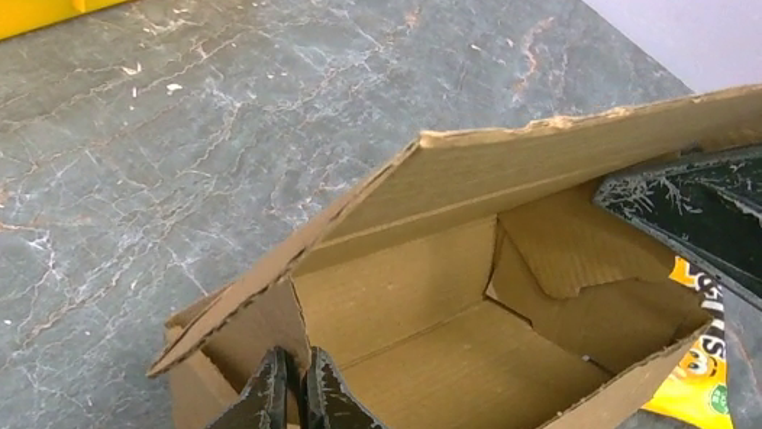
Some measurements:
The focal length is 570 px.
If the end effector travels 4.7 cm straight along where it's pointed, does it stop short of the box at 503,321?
Yes
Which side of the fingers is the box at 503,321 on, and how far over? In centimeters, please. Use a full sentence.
Compared with the fingertips, the box at 503,321 sits off to the side by 9.9 cm right.
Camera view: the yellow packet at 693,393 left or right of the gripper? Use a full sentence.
In this image, the yellow packet at 693,393 sits on the gripper's right.
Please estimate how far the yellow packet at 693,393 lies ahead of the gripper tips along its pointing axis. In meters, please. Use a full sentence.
For the fingertips to be even with the yellow packet at 693,393, the arm must advance 0.064 m.
